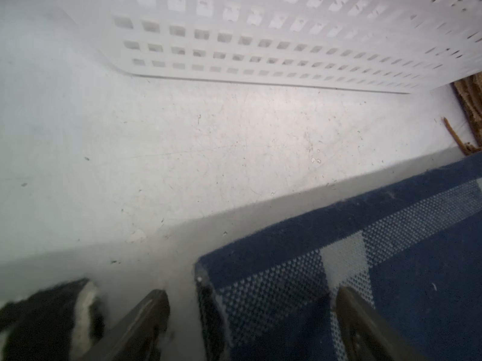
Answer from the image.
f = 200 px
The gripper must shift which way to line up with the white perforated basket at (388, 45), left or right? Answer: Right.
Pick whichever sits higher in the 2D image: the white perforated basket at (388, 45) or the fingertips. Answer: The white perforated basket at (388, 45).
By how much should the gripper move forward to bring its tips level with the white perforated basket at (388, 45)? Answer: Approx. 0.074 metres.
